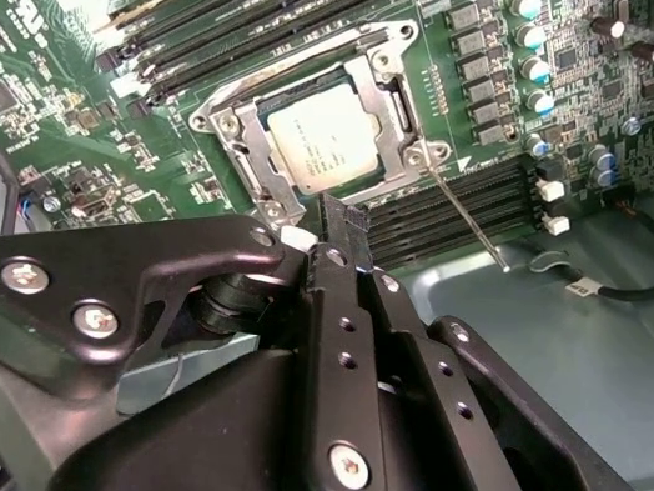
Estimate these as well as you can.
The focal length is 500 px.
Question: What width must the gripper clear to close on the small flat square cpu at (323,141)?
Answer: 42 millimetres

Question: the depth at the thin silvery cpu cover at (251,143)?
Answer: 216 millimetres

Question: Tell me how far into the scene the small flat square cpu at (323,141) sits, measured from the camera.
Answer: 215 millimetres

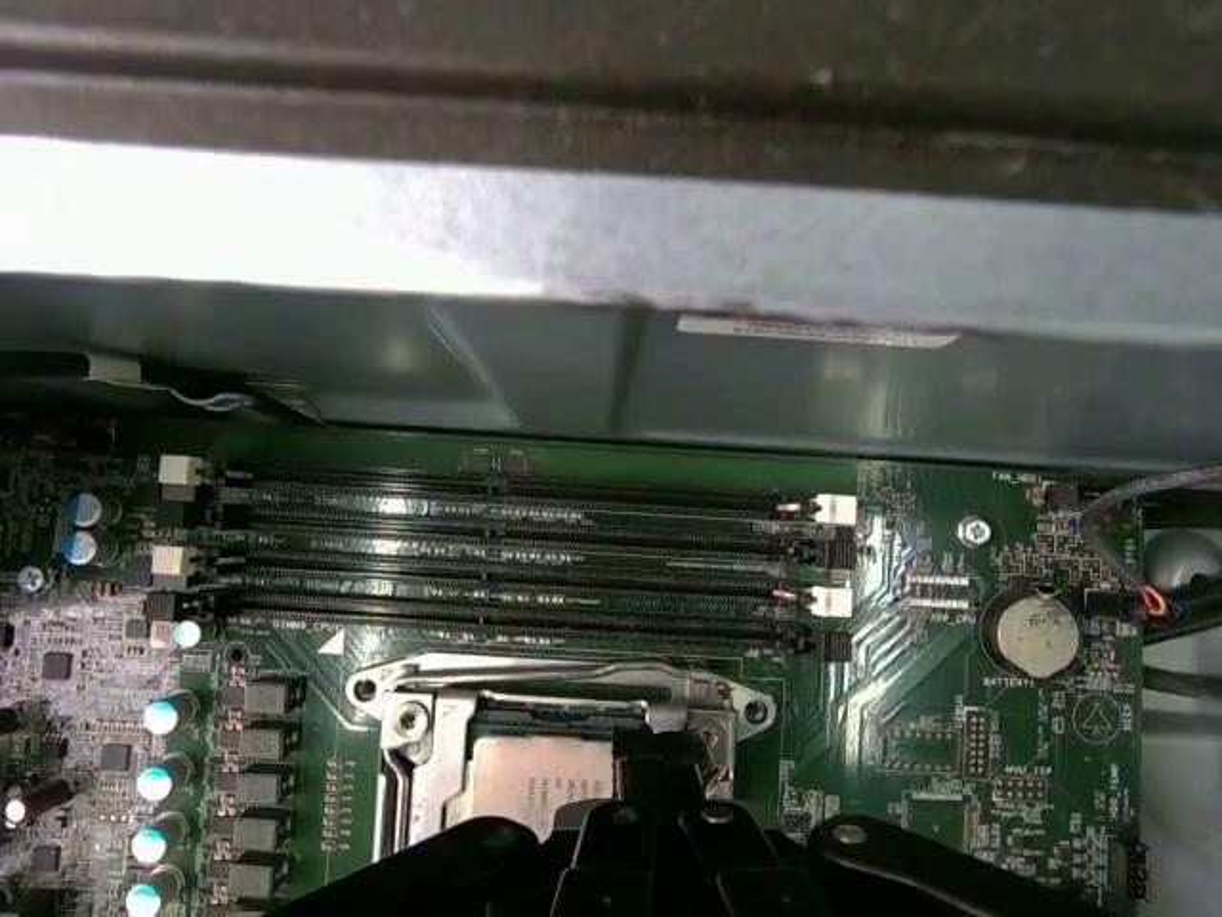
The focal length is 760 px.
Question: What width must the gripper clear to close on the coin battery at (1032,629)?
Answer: 23 millimetres

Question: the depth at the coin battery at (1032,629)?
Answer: 179 millimetres

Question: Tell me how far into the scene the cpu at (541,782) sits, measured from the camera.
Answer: 173 millimetres

